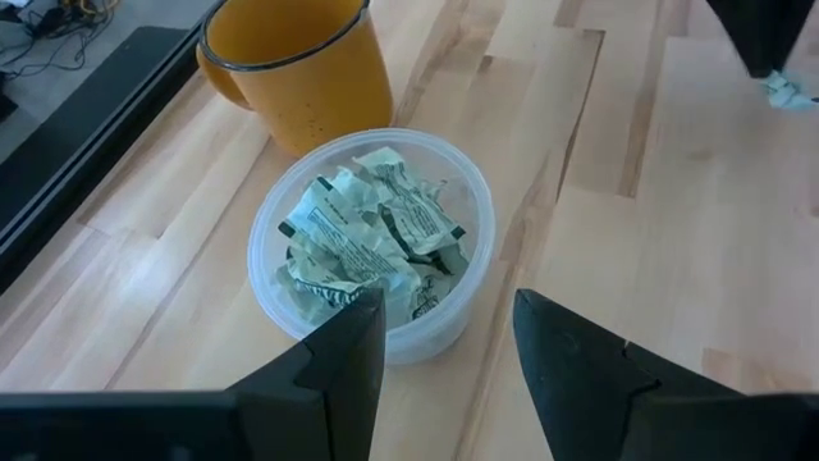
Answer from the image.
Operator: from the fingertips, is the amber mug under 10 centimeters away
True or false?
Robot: false
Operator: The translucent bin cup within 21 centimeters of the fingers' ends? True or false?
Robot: true
